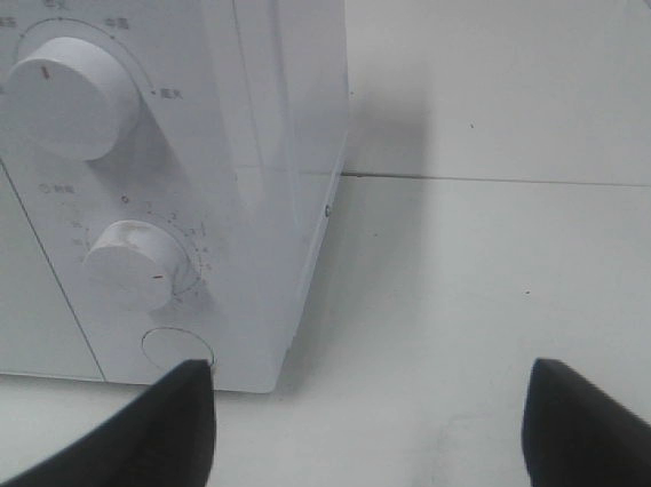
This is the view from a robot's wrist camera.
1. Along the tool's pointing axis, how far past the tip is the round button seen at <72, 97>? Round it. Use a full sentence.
The gripper's remaining advance to be level with the round button seen at <72, 97> is 9 centimeters.
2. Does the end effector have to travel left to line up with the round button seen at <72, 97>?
Yes.
